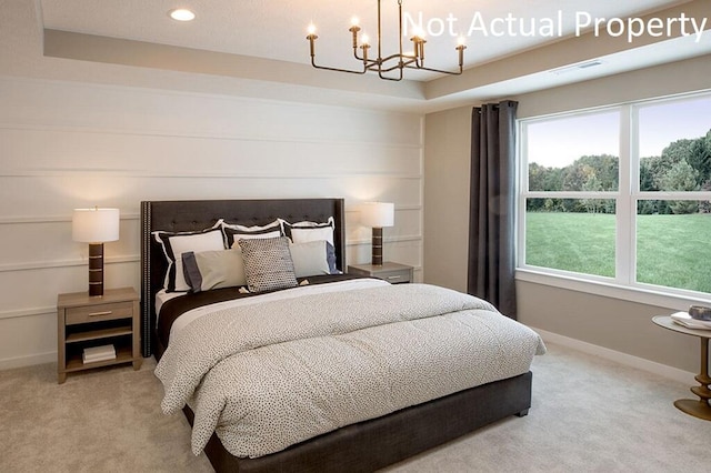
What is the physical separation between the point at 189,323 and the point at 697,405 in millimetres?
3210

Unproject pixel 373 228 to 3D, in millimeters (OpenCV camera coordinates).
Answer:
(195, -89, 5234)

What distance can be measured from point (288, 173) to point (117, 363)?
2.28 metres

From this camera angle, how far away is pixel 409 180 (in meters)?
5.79

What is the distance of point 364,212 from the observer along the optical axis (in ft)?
17.0

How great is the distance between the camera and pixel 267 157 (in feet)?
15.7

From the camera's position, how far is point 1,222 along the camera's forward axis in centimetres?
375

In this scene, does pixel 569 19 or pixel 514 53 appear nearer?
pixel 569 19

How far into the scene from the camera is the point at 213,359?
232 centimetres

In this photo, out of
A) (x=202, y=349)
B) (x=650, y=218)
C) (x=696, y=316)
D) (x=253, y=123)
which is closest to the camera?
(x=202, y=349)

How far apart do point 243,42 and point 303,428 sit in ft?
8.95

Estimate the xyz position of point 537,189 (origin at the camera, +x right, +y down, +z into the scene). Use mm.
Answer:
(1780, -463, 4828)

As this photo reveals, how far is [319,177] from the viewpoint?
512 cm

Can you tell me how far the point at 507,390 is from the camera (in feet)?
9.45

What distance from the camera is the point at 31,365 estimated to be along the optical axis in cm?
390

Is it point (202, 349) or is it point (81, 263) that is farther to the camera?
point (81, 263)

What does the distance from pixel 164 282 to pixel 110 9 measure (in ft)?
6.82

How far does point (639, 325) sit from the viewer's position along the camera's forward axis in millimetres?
3877

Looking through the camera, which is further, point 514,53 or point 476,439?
point 514,53

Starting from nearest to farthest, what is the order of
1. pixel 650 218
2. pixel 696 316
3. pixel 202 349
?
pixel 202 349
pixel 696 316
pixel 650 218

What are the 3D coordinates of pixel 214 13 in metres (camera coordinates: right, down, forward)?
(-0.86, -1.36, 3.02)

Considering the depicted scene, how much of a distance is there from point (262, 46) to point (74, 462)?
2916mm

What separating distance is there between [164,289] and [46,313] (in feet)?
3.09
